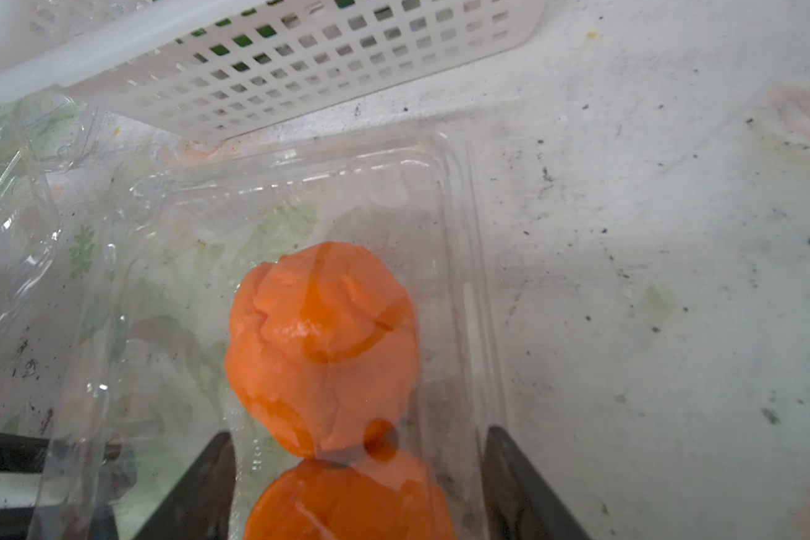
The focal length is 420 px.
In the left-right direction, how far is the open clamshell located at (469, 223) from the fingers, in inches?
1.8 in right
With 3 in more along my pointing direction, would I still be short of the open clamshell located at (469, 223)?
yes
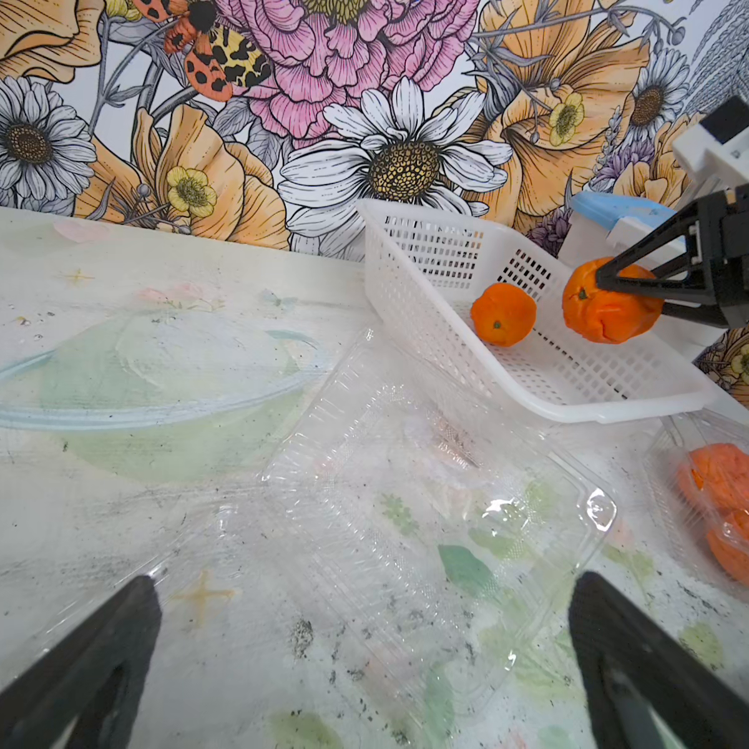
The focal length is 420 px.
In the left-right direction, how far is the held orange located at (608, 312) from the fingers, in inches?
7.6 in right
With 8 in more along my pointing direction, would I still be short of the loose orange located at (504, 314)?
yes
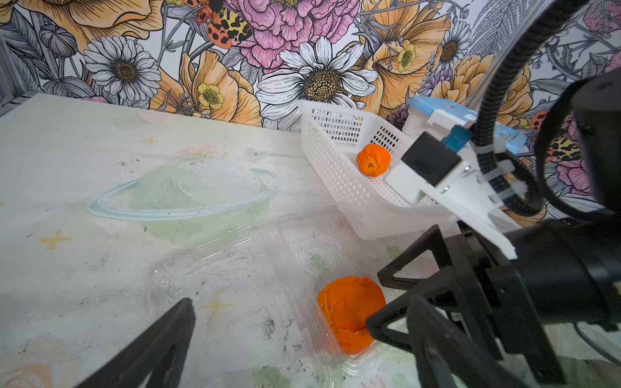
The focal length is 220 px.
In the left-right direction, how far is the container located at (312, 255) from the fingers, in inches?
0.5 in right
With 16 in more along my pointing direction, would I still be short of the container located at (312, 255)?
no
